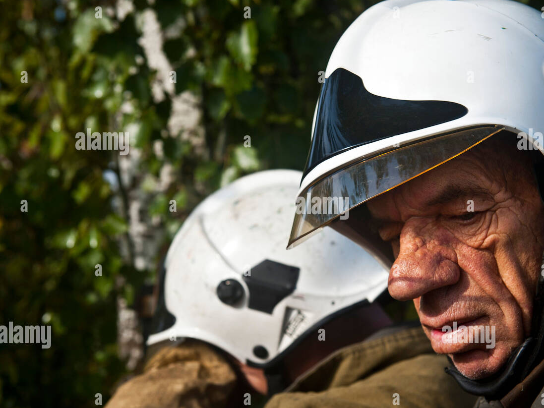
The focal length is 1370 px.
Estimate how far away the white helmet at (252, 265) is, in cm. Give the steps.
Opposite edges: (148, 345), (334, 230)
Physical size ≈ 22.0 cm
Size in pixels = √((334 − 148)² + (345 − 230)²) = 219 px
Distance = focal length × physical size / size in pixels = 1370 × 22.0 / 219 = 137.6 cm
